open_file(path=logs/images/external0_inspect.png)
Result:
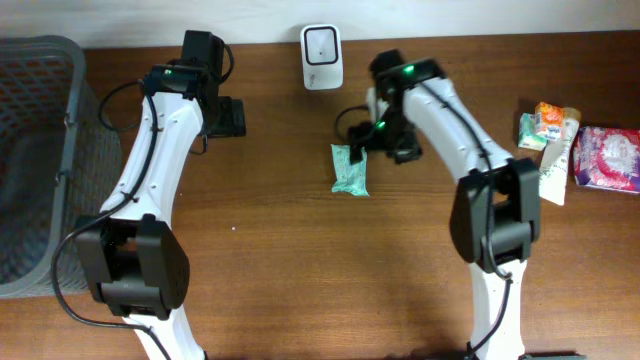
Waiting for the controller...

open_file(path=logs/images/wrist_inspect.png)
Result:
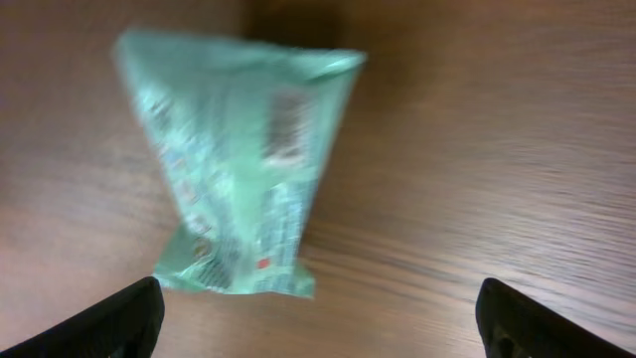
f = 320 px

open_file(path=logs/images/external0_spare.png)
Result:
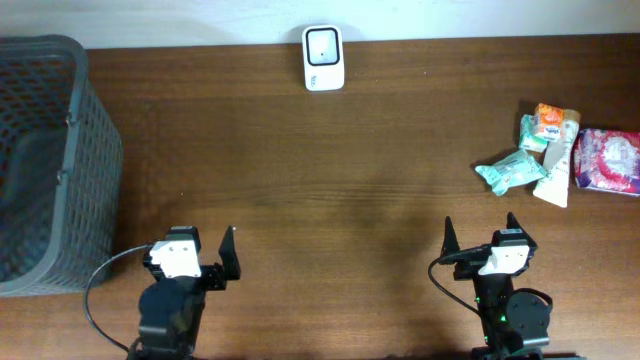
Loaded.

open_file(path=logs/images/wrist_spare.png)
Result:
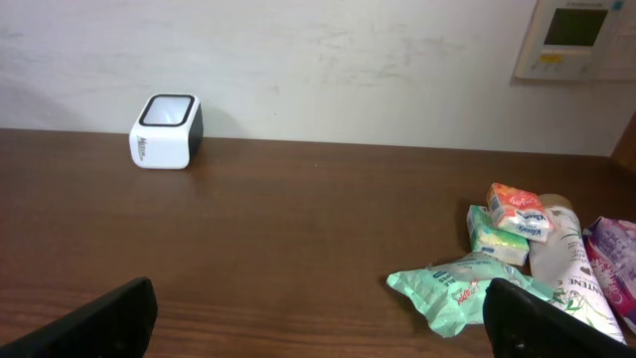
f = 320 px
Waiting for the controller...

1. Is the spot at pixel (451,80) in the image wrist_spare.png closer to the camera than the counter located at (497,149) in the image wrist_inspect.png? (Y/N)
N.
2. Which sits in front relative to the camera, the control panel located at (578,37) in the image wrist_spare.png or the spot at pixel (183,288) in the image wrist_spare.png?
spot at pixel (183,288) in the image wrist_spare.png
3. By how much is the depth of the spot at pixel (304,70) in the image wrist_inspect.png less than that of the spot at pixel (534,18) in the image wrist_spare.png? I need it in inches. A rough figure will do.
16
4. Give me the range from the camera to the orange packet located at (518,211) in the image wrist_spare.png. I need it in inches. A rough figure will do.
14
